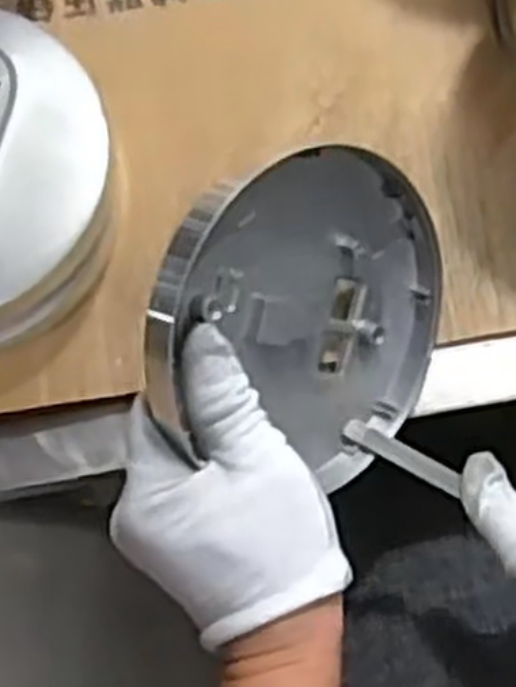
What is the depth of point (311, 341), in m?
0.398
